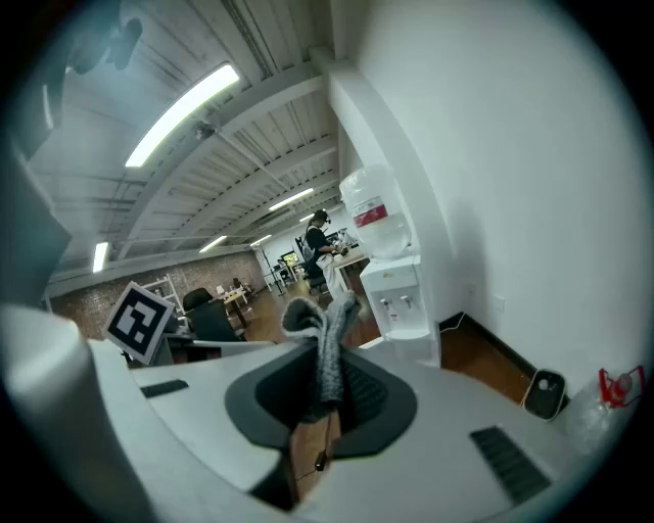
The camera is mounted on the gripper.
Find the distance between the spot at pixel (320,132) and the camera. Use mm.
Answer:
2300 mm
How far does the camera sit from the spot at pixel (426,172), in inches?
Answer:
35.7 in
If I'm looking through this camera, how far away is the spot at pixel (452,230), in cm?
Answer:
90.8 cm
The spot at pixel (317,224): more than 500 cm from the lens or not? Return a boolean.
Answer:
false
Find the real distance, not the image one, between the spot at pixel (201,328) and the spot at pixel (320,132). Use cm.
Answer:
338.2 cm
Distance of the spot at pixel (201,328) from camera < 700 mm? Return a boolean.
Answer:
false
